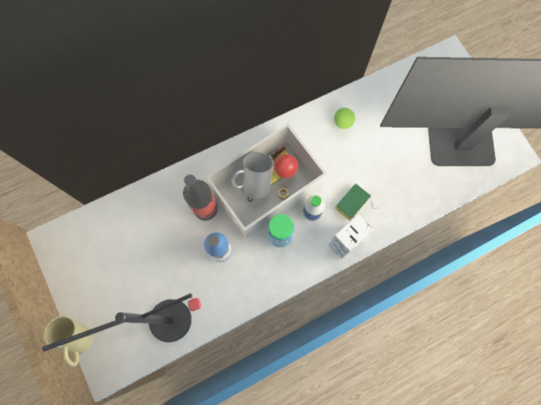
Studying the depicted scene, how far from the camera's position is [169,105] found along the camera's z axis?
190.8cm

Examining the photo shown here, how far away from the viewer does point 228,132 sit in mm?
2402

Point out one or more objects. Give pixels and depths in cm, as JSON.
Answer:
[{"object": "sponge", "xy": [353, 202], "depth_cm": 145.4}, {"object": "bottle", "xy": [200, 198], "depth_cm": 127.9}, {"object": "monitor", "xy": [503, 96], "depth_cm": 121.9}]

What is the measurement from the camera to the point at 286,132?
4.846ft

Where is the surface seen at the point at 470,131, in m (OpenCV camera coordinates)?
(0.615, -0.219, 1.410)

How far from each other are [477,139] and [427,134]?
170 mm

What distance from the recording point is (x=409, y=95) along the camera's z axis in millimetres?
1221

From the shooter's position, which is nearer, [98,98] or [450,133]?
[450,133]

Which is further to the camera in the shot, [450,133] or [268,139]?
[450,133]

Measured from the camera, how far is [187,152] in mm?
2395

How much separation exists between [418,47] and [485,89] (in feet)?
5.365

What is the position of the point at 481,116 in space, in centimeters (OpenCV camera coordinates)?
(61.6, -25.3, 134.0)

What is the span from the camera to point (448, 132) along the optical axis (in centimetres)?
154.8

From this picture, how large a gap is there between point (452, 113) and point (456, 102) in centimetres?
7.2

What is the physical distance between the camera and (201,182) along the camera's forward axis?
1.288 meters

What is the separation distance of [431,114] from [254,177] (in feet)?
1.785

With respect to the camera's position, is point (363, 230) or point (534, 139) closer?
point (363, 230)

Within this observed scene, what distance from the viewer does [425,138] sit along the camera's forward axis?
1.553 metres
